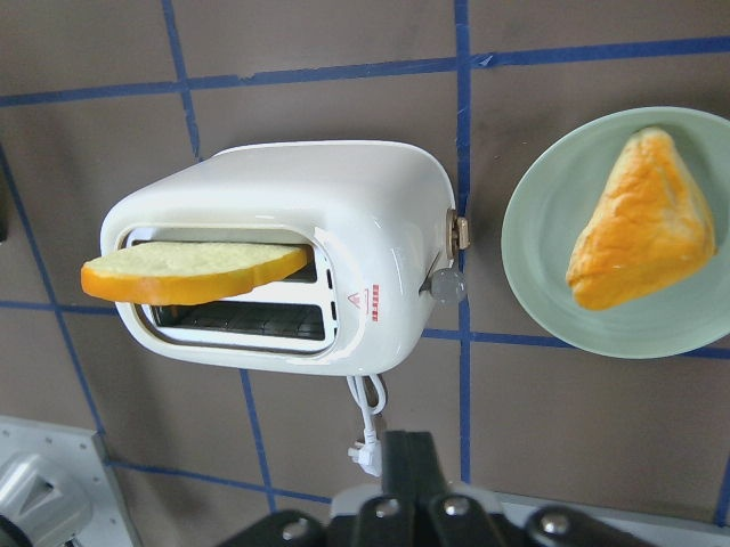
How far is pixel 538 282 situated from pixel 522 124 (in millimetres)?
130

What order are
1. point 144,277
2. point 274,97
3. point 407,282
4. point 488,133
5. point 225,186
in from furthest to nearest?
point 274,97
point 488,133
point 225,186
point 407,282
point 144,277

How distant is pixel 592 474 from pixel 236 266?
16.88 inches

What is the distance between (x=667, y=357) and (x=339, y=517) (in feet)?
1.389

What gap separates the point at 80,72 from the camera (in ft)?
1.616

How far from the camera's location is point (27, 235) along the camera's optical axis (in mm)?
601

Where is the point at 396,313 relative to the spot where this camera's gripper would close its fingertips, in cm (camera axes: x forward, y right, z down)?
(15.5, 0.4, -3.4)

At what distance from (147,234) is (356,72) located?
0.678ft

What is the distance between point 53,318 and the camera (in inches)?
25.54

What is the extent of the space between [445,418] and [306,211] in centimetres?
32.2

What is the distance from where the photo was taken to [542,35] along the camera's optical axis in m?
0.377

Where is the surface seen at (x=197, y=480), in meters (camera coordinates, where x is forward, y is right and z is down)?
(0.699, -0.231, 0.280)

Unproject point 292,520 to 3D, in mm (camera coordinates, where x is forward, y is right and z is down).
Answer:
(104, -16, 50)

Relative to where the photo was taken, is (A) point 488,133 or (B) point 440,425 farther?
(B) point 440,425

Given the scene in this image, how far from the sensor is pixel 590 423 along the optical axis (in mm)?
497

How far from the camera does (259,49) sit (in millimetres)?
438

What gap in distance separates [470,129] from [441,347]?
207 mm

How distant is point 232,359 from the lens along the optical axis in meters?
0.368

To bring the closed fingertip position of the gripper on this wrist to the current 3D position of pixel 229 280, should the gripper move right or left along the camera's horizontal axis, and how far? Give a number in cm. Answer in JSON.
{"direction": "left", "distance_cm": 8.4}

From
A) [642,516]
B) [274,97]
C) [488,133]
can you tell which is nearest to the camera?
[488,133]

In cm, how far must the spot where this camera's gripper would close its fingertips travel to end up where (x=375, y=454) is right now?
43.7

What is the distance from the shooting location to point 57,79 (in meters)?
0.502

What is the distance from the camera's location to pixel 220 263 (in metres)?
0.283

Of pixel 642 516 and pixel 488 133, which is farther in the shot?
pixel 642 516

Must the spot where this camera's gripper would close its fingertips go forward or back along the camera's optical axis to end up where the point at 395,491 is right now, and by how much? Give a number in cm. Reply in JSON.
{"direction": "back", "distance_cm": 3.8}

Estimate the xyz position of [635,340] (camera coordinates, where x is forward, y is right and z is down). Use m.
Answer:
(0.433, 0.217, 0.058)
